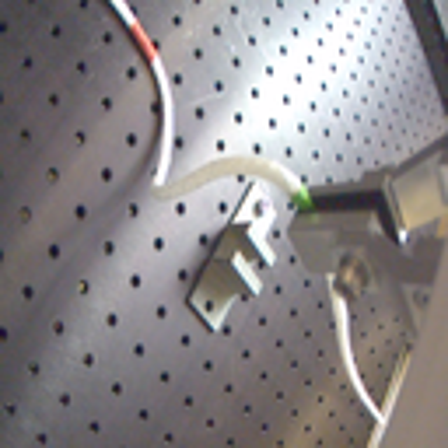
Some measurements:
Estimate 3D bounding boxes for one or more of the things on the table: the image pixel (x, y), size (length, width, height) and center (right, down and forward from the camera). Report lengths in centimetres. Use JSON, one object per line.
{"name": "metal bracket", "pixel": [229, 271], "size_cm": [8.5, 3.1, 2.8], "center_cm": [1.4, 1.7, 25.9]}

